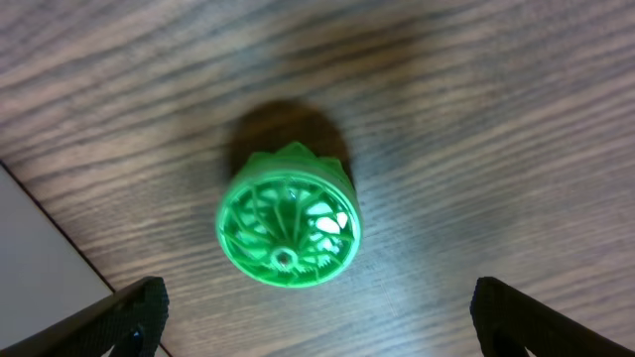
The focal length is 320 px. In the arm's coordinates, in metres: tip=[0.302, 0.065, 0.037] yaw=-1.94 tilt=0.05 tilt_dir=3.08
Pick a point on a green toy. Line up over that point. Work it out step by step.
Green toy: at (290, 216)
Where the gripper would land: (313, 259)
Offset right in the picture: about -0.008 m
Offset up in the picture: about 0.014 m
Picture right, in the arm's axes = (cos(yaw), sin(yaw)) = (cos(-1.94), sin(-1.94)) = (-0.361, -0.933)
Picture up, in the arm's axes = (-sin(yaw), cos(yaw)) = (0.933, -0.361)
Move = offset right * picture right + offset up * picture up = -0.008 * (-0.361, -0.933) + 0.014 * (0.933, -0.361) = (0.016, 0.002) m
New position = tip + move = (0.302, 0.065) + (0.016, 0.002) = (0.318, 0.067) m
Length of the move = sqrt(0.016^2 + 0.002^2) = 0.016 m
Lined up before the move (within 0.02 m)? 0.016 < 0.02, so yes
